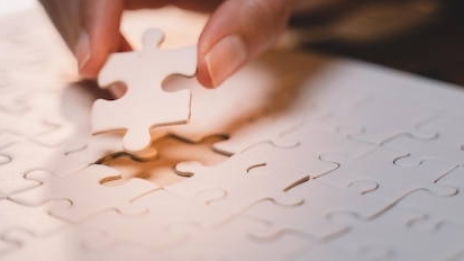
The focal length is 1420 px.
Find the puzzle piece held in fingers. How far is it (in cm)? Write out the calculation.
Pixel: (144, 91)
Endpoints: (118, 129), (187, 46)
Span in the image = √((187 − 118)² + (129 − 46)²) = 108 px
Actual span ≈ 2.9 cm
Distance = focal length × actual span ÷ span in the image = 1420 × 2.9 ÷ 108 = 38.1 cm
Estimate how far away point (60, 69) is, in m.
0.438
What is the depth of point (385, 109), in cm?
40.1
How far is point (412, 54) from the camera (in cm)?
46.5
